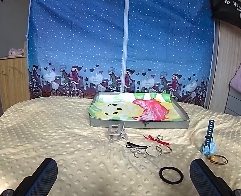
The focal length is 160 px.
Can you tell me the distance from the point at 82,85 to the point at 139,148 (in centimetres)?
85.8

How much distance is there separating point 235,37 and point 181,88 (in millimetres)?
821

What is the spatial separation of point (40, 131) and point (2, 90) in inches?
52.76

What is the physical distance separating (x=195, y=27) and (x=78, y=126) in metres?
1.15

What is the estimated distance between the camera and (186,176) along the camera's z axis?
308 mm

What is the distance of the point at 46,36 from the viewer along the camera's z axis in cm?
107.4

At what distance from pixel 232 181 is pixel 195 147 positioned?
0.17 metres

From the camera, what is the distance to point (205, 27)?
1.09 m

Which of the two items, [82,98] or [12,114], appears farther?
[82,98]

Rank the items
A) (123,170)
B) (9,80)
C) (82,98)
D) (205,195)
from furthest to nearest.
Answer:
(9,80) > (82,98) > (123,170) > (205,195)

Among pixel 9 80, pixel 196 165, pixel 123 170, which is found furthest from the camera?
pixel 9 80

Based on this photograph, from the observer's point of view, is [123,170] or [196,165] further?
[123,170]

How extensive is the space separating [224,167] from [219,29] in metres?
1.33

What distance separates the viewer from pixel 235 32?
3.765 feet

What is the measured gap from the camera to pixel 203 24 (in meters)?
1.08

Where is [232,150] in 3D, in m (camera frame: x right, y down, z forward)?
(0.365, 0.160, 0.400)

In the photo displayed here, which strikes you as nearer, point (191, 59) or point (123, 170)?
point (123, 170)

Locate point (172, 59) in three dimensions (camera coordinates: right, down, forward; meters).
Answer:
(0.391, -0.297, 1.137)

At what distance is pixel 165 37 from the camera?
1.10m

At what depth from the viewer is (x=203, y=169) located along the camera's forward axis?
8.4cm

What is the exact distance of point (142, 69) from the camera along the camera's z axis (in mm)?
1149

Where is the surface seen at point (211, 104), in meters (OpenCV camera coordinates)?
(0.876, 0.043, 1.349)

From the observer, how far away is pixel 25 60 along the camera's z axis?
48.56 inches
